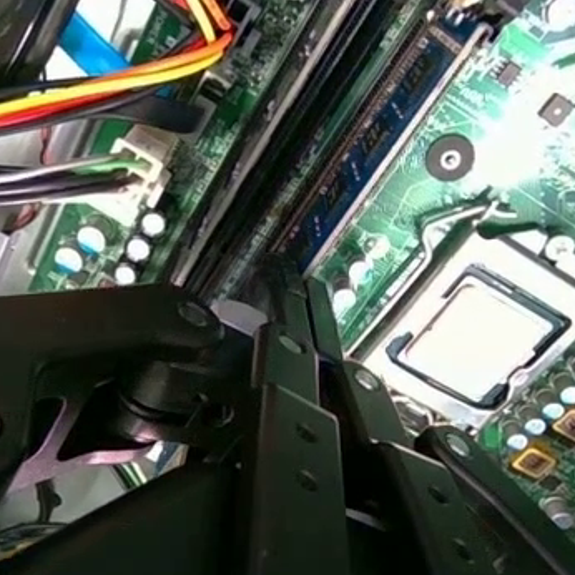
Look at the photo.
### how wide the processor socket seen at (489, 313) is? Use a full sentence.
Side to side, the width of the processor socket seen at (489, 313) is about 0.054 m.

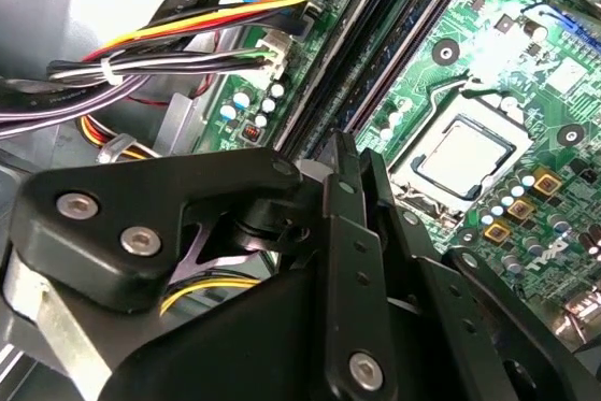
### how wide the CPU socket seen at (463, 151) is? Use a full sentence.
Side to side, the width of the CPU socket seen at (463, 151) is about 0.055 m.

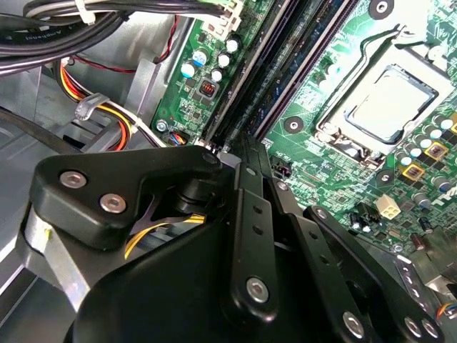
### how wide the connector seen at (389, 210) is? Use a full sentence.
Side to side, the width of the connector seen at (389, 210) is about 0.014 m.

